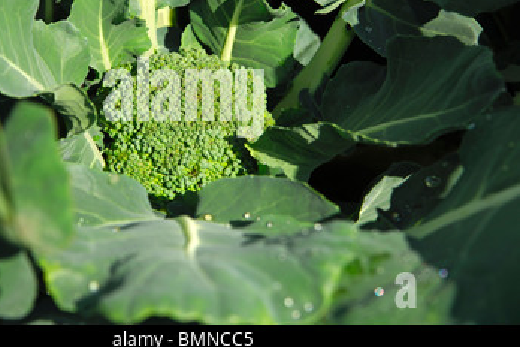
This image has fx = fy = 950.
From the lens, the broccoli leaf seen at (206, 262) is about 46.2 cm away.
Straight-line distance, the green broccoli floret seen at (183, 138) to the broccoli leaf seen at (206, 262): 15.8 cm.
From the lens, the green broccoli floret is about 60.9 cm away.
The distance between the camera and point (381, 102) comes out to 60.0 cm.
The scene depth at point (289, 150) is 60.2 cm.
Checking point (142, 151) against point (84, 256), the one with less depth is point (84, 256).
Between point (289, 150) and point (142, 151), the distance is 9.3 cm.
Point (84, 256) and point (381, 102) sit about 23.0 cm from each other.
